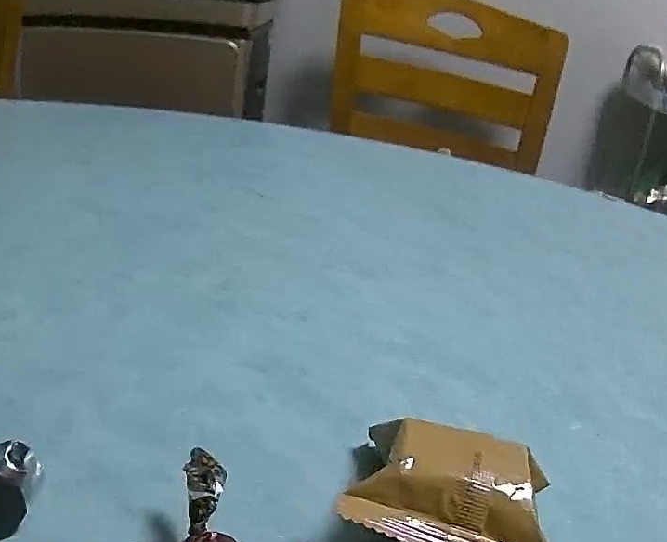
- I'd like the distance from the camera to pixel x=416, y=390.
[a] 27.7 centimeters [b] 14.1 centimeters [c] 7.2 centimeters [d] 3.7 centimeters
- [a]
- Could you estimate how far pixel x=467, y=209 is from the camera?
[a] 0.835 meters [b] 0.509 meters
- [b]
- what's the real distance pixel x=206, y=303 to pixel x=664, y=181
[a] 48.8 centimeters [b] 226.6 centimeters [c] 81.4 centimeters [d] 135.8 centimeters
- [d]
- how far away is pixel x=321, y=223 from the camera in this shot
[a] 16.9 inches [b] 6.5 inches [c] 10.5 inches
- [a]
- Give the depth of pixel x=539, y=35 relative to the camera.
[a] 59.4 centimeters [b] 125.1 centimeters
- [b]
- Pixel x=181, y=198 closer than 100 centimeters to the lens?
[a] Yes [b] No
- [a]
